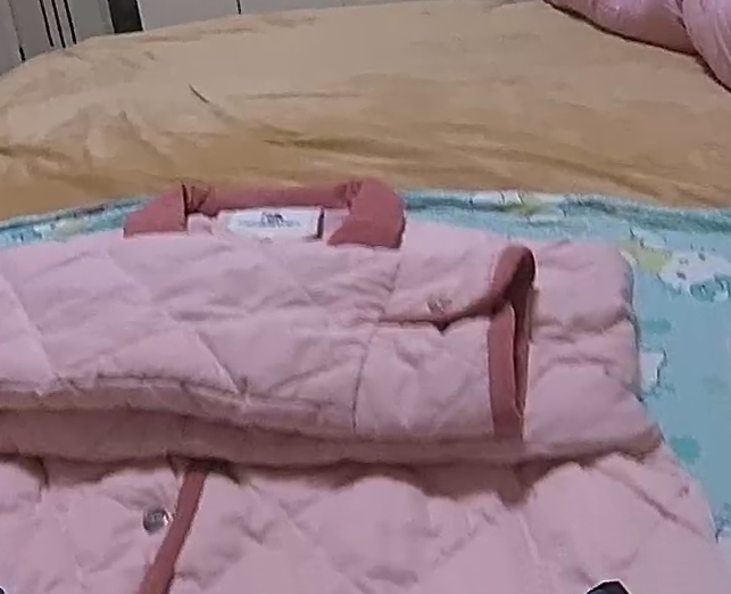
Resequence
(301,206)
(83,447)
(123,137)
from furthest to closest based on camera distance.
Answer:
(123,137)
(301,206)
(83,447)

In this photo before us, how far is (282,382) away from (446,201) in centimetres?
34.5

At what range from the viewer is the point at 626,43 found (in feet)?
4.258

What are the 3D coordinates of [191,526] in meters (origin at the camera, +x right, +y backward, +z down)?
(-0.086, -0.325, 0.113)

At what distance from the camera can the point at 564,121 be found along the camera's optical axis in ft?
2.835

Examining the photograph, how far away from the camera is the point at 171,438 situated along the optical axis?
35.8 cm

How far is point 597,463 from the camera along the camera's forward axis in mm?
332

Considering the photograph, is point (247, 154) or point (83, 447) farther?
point (247, 154)

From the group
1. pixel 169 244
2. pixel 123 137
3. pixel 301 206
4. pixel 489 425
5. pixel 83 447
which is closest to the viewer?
pixel 489 425

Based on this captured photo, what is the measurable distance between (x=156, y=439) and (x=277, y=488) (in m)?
0.074

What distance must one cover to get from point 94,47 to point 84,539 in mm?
1595

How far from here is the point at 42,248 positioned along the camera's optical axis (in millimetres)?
500

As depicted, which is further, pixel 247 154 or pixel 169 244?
pixel 247 154

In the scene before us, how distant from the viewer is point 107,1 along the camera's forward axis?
270.2 centimetres

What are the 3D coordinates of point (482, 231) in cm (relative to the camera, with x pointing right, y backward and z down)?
(10.2, -60.2, -5.8)

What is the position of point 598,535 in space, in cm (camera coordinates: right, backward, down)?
(10.9, -29.4, 10.5)

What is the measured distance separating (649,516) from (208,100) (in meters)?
0.927

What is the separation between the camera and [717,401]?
411 millimetres

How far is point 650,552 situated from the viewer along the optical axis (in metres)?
0.283

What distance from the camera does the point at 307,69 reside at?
1153 mm

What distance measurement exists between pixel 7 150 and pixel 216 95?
1.106 feet

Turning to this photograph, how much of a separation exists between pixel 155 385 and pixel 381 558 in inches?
5.74
